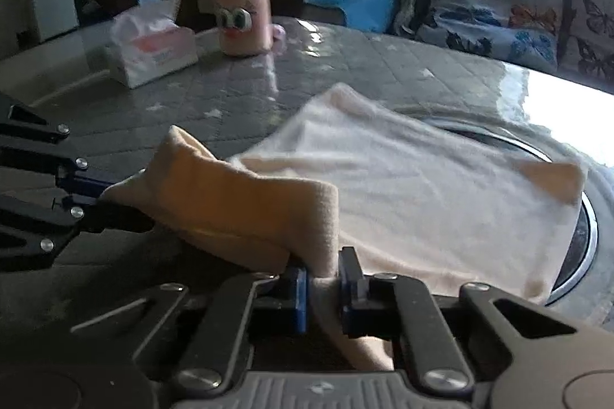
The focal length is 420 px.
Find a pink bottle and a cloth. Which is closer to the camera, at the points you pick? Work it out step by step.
Pink bottle: at (241, 0), depth ≈ 59.1 cm
Cloth: at (442, 209), depth ≈ 32.0 cm
Depths: 32.0 < 59.1
Answer: cloth
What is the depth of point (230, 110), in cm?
47.8
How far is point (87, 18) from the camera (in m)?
3.96
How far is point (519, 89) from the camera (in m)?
0.51
